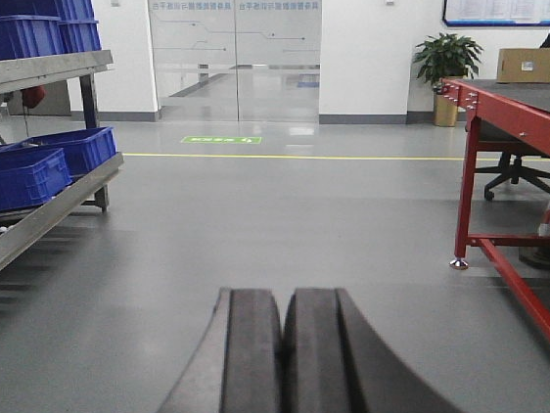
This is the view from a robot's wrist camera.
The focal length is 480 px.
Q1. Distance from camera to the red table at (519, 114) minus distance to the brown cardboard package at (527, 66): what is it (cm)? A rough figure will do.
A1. Around -59 centimeters

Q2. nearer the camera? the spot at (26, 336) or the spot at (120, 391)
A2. The spot at (120, 391)

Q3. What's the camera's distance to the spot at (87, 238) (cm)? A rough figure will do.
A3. Around 248 centimeters

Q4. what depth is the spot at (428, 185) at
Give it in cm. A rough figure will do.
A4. Around 323 centimeters

